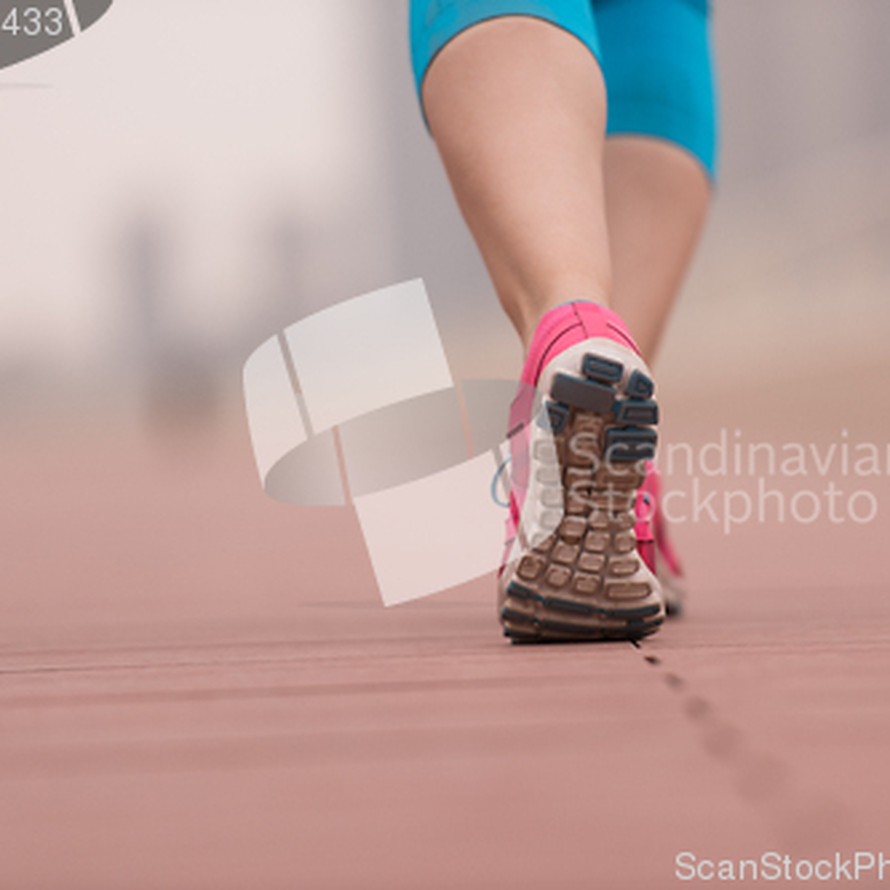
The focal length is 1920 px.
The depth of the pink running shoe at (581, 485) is 112.2 cm.
